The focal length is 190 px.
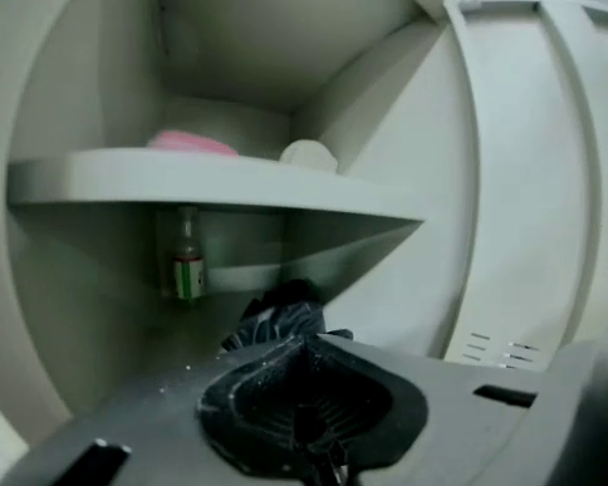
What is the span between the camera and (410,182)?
0.18 m

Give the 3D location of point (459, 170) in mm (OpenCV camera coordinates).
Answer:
(133, -63, 131)

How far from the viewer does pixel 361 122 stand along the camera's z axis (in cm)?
23.4

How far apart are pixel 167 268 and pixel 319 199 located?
39.7 cm

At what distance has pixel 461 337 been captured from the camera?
0.410 feet

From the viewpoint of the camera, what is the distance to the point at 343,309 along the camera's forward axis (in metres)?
0.27

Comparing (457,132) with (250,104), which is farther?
(250,104)

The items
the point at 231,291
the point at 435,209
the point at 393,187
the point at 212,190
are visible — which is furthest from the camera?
the point at 231,291

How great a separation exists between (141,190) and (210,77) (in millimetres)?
376

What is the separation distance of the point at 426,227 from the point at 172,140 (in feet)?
0.76

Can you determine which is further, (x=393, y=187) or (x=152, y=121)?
(x=152, y=121)

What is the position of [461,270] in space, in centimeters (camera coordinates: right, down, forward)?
(13.4, 2.3, 13.4)

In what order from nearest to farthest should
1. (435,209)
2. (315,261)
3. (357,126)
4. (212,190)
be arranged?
(212,190), (435,209), (357,126), (315,261)

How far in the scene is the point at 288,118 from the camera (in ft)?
1.40

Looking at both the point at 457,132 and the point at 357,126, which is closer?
the point at 457,132

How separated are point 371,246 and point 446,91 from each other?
0.19m

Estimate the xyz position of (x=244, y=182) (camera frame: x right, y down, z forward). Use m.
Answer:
(-0.028, -0.028, 0.084)

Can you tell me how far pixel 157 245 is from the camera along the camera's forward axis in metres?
0.34

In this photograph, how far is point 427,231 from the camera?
0.16 m

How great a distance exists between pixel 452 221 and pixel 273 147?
40.9 centimetres

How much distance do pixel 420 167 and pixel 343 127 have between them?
15.5cm

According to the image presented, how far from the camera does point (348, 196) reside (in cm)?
11.8

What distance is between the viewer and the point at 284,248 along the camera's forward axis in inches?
18.01
